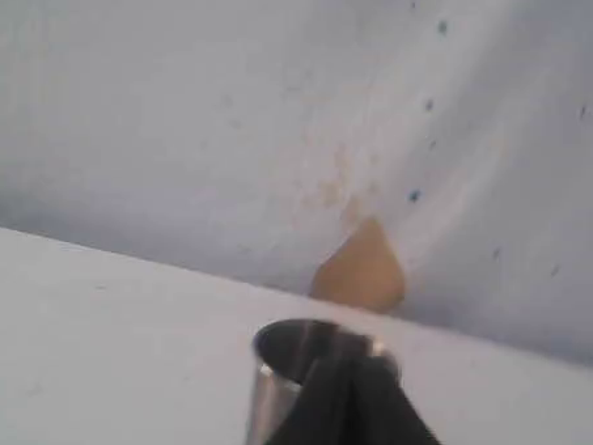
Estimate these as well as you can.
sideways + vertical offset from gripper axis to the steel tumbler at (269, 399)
1.6 inches to the left, 5.7 inches down

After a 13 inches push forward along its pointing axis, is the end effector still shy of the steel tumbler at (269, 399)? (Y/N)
N

